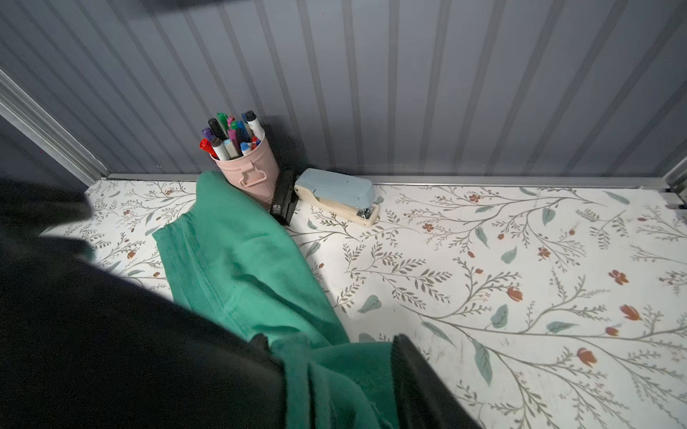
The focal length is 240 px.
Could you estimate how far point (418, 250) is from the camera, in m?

0.348 meters

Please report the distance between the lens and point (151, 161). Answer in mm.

592 millimeters

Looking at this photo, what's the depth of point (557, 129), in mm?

350 millimeters

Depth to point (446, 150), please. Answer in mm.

411 millimeters

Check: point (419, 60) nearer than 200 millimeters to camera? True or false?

false

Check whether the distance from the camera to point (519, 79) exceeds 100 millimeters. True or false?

true

